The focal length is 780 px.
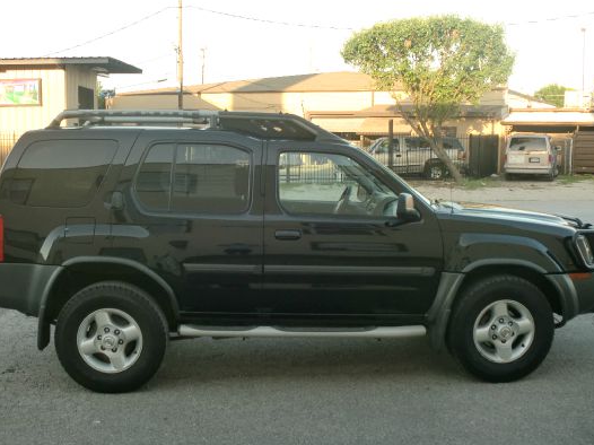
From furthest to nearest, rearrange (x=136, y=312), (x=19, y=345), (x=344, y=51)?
1. (x=344, y=51)
2. (x=19, y=345)
3. (x=136, y=312)

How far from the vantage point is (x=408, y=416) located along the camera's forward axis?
182 inches

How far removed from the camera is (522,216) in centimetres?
543

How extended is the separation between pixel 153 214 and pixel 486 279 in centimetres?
222

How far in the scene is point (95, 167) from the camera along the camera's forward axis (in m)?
5.14

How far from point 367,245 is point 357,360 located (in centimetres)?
114

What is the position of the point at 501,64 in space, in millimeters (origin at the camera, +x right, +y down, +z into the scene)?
(7415, -5701, 28378)

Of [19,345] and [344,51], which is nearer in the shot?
[19,345]

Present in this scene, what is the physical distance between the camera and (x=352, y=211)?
5170 mm

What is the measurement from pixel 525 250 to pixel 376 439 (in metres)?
1.70

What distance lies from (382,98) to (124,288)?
39.9 meters

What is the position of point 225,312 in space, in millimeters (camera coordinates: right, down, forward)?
(-469, 587, 5105)

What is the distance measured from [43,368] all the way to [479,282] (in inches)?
122

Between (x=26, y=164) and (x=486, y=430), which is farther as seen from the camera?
(x=26, y=164)

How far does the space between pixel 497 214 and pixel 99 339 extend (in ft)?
9.18

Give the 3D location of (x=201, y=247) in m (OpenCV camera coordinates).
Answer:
(-0.61, 0.16, 5.00)

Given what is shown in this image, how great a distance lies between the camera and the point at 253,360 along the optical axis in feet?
19.0

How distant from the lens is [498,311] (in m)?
5.16

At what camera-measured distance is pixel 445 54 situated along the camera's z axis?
1108 inches

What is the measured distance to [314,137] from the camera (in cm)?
529

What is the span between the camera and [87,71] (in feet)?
95.4

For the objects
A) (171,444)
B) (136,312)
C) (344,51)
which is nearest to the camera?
(171,444)

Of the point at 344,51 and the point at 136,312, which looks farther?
the point at 344,51
